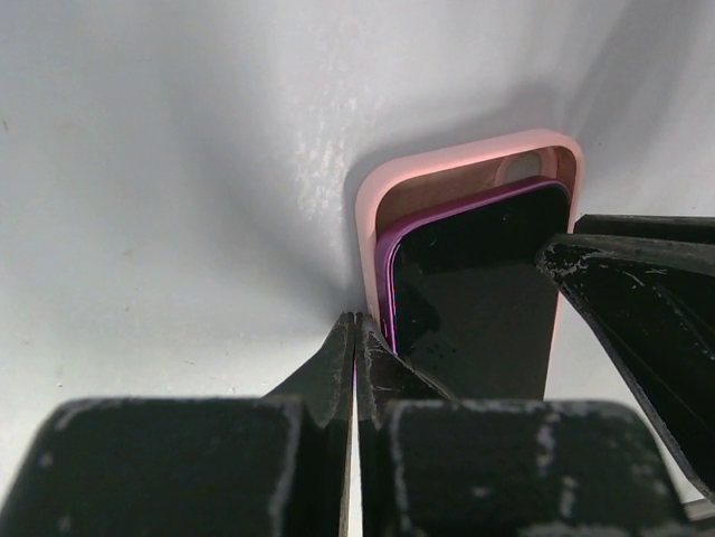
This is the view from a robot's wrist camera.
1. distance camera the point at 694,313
10.9 centimetres
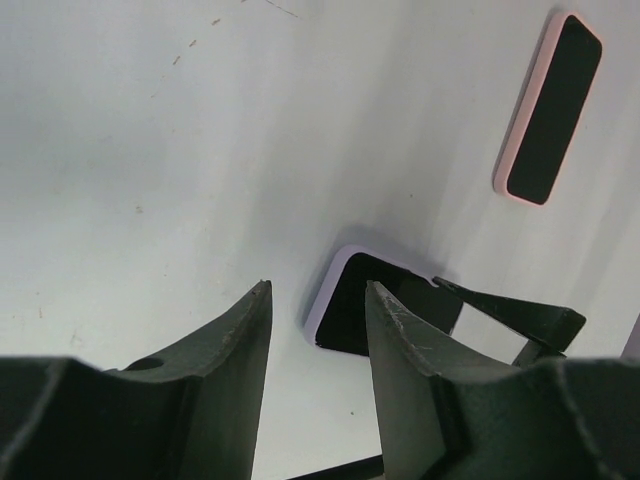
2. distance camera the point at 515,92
31.0 centimetres
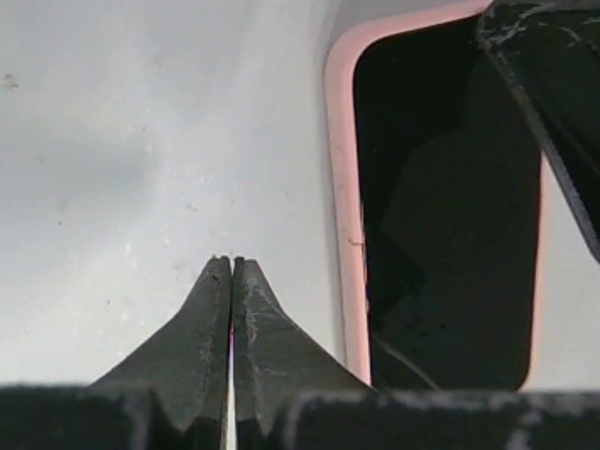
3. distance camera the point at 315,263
20.5 centimetres
